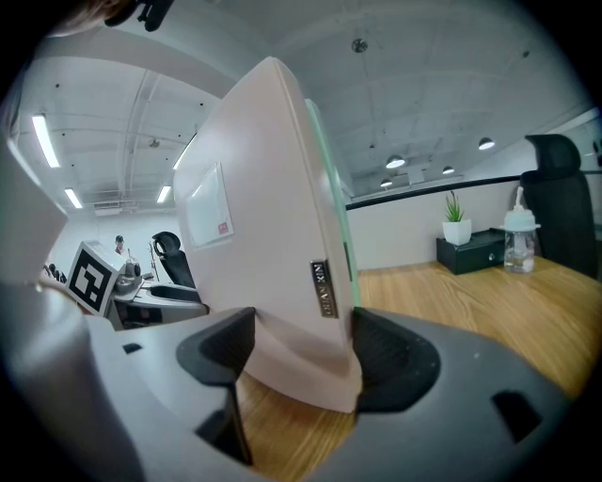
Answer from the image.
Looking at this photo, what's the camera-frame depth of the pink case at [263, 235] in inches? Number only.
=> 3.1
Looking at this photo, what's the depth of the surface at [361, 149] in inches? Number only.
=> 149.7
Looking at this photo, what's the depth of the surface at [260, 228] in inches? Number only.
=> 3.1
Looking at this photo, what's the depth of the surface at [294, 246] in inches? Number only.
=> 2.8
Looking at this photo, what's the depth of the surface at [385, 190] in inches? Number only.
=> 200.4
